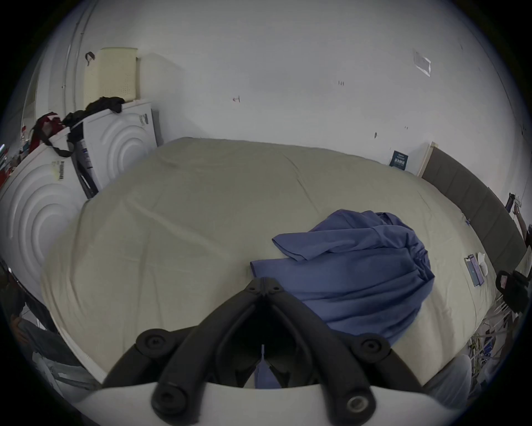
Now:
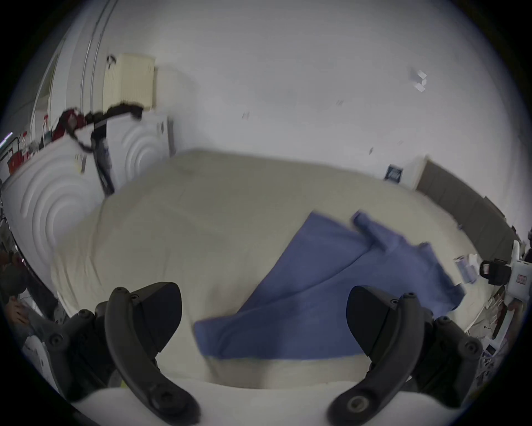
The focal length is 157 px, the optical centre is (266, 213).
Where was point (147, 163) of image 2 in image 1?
[132, 158]
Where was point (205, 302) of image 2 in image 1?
hidden
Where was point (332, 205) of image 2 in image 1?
[339, 200]
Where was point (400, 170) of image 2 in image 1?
[405, 157]
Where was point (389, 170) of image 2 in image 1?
[395, 156]
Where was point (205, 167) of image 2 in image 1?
[191, 158]
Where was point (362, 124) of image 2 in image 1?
[366, 106]
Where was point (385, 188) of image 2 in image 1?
[392, 176]
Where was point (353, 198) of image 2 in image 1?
[361, 190]
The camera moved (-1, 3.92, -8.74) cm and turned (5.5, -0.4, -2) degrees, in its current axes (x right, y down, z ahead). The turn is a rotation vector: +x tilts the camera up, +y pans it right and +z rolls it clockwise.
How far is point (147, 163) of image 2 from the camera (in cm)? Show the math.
Same point in image 1: (132, 158)
Lens distortion: too large to triangulate
Depth by eye ≈ 80.3 cm
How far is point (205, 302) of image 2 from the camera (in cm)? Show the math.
Same point in image 1: hidden, so can't triangulate
Depth by eye ≈ 23.5 cm
